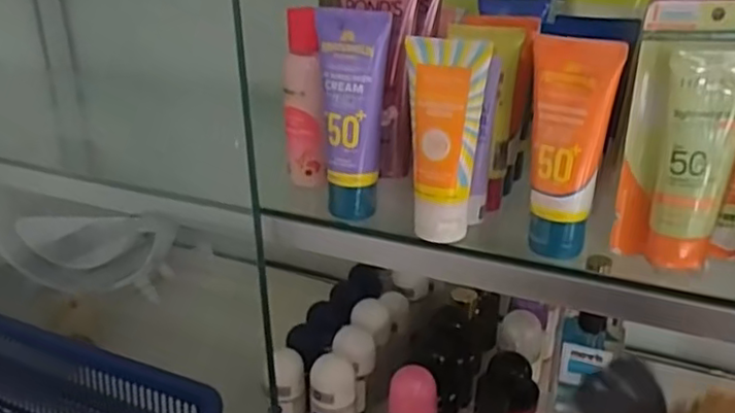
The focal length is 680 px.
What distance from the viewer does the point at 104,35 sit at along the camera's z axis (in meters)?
0.98

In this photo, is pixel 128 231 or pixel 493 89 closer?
pixel 493 89

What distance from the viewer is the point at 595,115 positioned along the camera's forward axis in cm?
37.5

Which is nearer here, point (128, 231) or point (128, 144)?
point (128, 231)

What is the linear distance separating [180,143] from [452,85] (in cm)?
78.3

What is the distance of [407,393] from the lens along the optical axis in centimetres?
53.9

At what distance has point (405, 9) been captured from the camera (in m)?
0.43

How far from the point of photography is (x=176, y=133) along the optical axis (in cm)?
109.0

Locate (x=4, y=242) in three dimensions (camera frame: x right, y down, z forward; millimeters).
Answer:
(-430, 43, 800)

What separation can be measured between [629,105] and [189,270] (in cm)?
66.2

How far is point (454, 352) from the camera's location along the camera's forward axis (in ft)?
2.04

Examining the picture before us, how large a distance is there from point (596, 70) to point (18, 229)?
2.295 feet

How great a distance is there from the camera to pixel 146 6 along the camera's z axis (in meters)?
1.02

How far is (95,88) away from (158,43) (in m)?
0.12

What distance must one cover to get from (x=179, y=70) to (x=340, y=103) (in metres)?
0.71

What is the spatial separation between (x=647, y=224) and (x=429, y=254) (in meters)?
0.39

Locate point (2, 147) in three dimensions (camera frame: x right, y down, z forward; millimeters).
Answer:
(-477, -77, 882)

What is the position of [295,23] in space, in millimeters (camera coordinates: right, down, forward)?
(-52, -133, 489)

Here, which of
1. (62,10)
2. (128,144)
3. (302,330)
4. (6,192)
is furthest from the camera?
(128,144)

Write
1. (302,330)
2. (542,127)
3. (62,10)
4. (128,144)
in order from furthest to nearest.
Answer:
(128,144) → (62,10) → (302,330) → (542,127)

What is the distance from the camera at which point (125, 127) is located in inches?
41.03

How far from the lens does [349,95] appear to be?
0.43 meters

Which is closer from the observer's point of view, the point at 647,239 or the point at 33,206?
the point at 647,239
